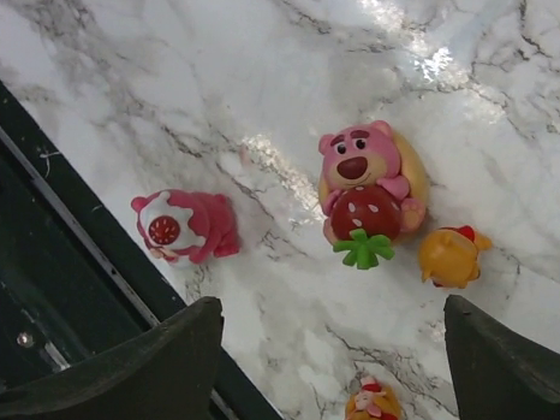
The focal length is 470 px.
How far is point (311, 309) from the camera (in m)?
0.265
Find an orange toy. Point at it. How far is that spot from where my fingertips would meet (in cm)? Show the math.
Where the fingertips would meet: pixel (331, 305), depth ≈ 14.9 cm
Orange toy: pixel (450, 252), depth ≈ 19.7 cm
Forward = object depth - fingertip depth = 19.7 - 14.9 = 4.8 cm
Right of the fingertips ≈ 4.8 cm
Down from the fingertips ≈ -1.6 cm
Distance = √(forward² + right² + down²) = √(4.8² + 4.8² + (-1.6)²) = 7.0 cm
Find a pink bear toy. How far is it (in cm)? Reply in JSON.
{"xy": [185, 228], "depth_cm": 22.3}
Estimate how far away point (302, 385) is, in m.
0.271
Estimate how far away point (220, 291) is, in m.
0.280
